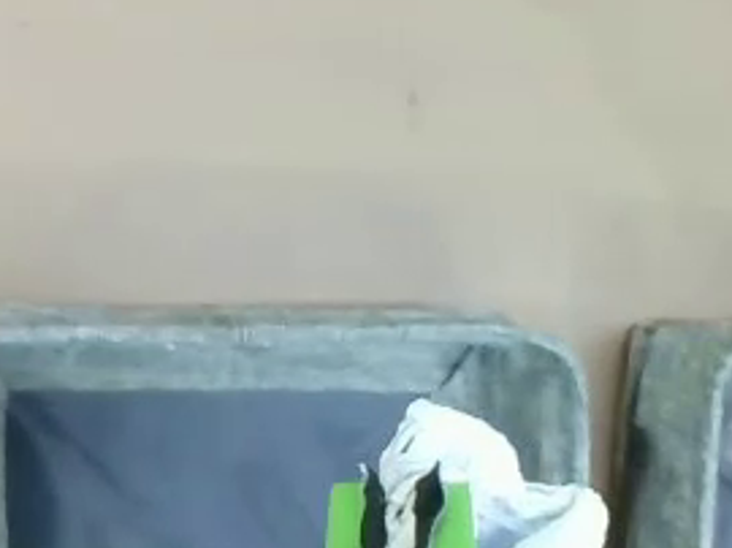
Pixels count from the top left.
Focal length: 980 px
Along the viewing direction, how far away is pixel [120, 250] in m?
0.444
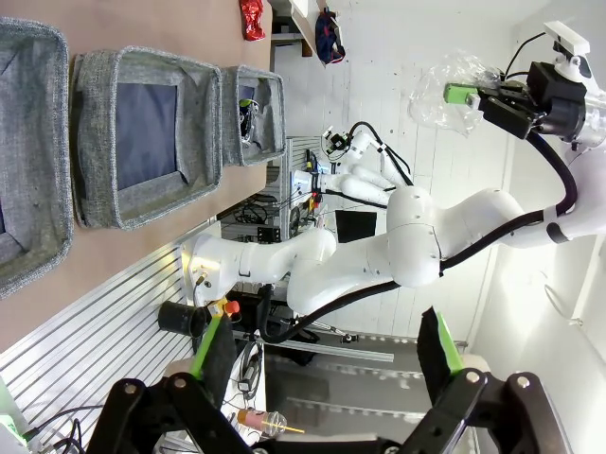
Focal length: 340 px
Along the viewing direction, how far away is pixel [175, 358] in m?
0.877
